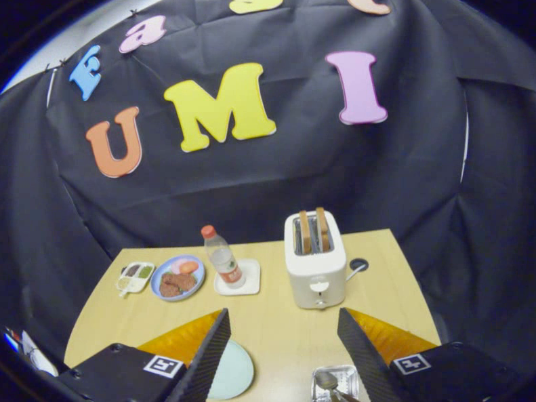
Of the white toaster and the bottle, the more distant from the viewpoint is the bottle.
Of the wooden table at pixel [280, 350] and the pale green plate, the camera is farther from the wooden table.
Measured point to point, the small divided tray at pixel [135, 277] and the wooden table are 58 cm apart.
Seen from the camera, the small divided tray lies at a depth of 62 cm.
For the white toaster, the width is 12 cm.
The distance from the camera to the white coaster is 58 cm.
